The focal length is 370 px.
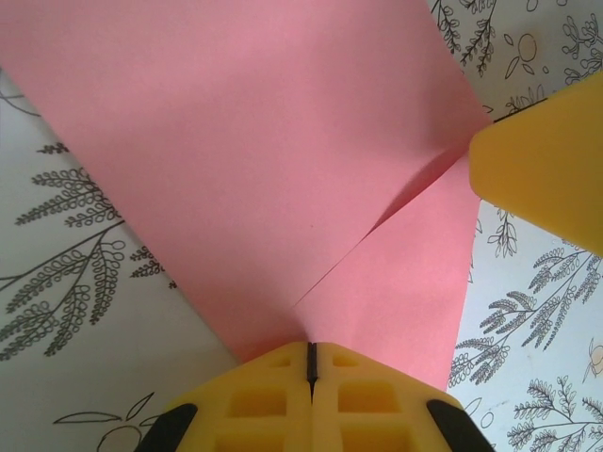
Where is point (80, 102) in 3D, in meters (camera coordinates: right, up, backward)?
(-0.042, 0.024, -0.069)

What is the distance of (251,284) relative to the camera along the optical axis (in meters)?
0.09

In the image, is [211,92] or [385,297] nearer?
[211,92]

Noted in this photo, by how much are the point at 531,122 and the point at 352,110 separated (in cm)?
4.1

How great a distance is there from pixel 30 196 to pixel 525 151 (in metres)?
0.10

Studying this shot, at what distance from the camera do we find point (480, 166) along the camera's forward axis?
86 millimetres

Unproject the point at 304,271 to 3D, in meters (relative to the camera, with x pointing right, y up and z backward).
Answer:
(0.000, -0.011, -0.092)

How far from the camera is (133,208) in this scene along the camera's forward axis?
7.5 cm

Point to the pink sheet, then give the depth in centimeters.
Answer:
(265,141), 8.5 centimeters

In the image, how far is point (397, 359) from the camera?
0.11 metres

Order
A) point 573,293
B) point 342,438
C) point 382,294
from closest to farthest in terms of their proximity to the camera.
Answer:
point 342,438, point 382,294, point 573,293

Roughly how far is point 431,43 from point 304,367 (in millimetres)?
93

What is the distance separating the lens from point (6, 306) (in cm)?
6.7

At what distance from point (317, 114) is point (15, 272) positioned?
0.07 meters

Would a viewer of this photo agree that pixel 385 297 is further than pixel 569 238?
Yes

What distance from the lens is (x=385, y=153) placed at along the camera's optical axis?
9.9 cm

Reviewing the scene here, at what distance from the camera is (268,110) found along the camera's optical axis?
8.5 centimetres

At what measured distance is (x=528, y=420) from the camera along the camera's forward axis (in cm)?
14.1
